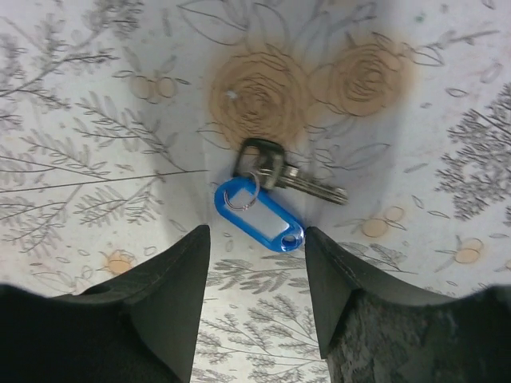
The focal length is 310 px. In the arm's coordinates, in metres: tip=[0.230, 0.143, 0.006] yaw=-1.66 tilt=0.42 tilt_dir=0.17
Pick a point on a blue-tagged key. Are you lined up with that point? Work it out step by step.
Blue-tagged key: pixel (242, 203)
Going straight down, the gripper lands at: (257, 230)
Gap right in the image ~ -0.006 m
Gap up in the image ~ 0.015 m
Image right, in the arm's axes = (cos(yaw), sin(yaw)) = (cos(-1.66), sin(-1.66)) = (-0.089, -0.996)
Image up, in the arm's axes = (-sin(yaw), cos(yaw)) = (0.996, -0.089)
Move = gap right * image right + gap up * image up = -0.006 * (-0.089, -0.996) + 0.015 * (0.996, -0.089) = (0.015, 0.005) m
Target = tip + move = (0.230, 0.143) + (0.015, 0.005) = (0.245, 0.148) m
Length of the move = sqrt(0.015**2 + 0.005**2) = 0.016 m
Lined up (within 0.02 m)? 0.016 < 0.02, so yes
